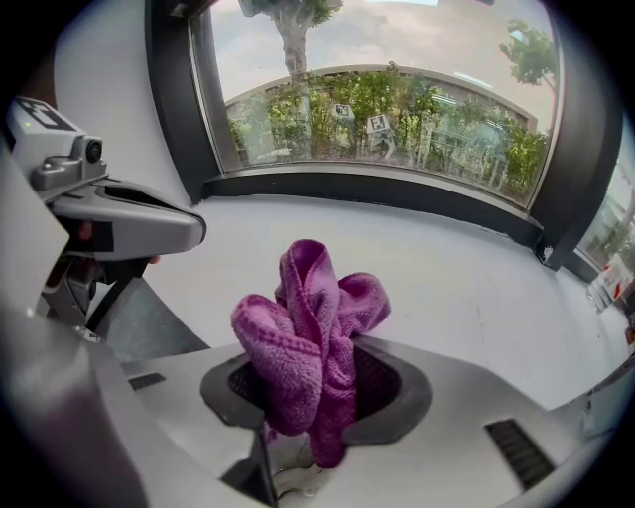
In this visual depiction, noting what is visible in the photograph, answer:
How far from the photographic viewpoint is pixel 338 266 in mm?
171

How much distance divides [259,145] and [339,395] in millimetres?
507

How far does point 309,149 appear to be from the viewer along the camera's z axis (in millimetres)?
312

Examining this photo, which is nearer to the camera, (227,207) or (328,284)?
(328,284)

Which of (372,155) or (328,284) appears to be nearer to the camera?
(328,284)

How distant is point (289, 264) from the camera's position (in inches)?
3.68

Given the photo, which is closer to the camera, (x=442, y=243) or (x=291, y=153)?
(x=442, y=243)

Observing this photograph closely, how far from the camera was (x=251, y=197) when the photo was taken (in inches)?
13.14

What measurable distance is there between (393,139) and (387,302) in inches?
12.61

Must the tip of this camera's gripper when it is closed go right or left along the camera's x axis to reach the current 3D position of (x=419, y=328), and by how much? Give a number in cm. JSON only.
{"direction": "right", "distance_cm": 10.0}

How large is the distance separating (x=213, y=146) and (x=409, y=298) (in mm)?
604

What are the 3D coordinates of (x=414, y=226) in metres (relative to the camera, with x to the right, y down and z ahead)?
(0.151, -0.048, 0.208)

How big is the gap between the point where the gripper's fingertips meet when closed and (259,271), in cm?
10.2

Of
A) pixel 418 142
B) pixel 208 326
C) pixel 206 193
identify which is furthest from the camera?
pixel 206 193

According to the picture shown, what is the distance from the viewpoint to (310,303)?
80 mm

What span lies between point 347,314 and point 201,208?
457 millimetres

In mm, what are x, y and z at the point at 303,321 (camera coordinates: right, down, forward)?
(-7, 33, 73)

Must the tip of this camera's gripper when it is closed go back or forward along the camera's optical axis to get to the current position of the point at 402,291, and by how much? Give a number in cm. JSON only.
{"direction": "forward", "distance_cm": 3.4}

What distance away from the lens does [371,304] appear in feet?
0.32

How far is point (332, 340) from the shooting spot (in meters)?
0.07

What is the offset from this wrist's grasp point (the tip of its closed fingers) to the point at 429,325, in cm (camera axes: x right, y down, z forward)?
(11.1, 1.0, 0.6)

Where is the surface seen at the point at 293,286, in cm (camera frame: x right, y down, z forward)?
(-1.4, 1.7, 8.4)

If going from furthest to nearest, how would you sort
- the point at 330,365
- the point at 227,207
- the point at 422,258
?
the point at 227,207 > the point at 422,258 > the point at 330,365

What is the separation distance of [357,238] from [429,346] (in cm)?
15.0

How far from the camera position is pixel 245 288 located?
163 mm

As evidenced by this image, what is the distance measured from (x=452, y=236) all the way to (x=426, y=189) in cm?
8.8

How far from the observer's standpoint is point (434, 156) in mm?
223
